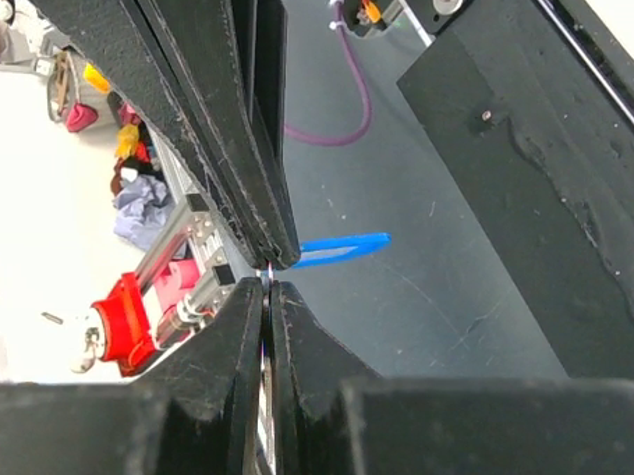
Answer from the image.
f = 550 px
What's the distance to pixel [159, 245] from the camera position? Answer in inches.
35.2 in
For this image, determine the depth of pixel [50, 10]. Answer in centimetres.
10.0 cm
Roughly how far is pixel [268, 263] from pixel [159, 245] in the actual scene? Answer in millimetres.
796 mm
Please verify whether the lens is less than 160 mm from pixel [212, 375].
yes
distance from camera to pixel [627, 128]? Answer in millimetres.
380 mm
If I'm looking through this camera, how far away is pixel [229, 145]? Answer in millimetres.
120 mm
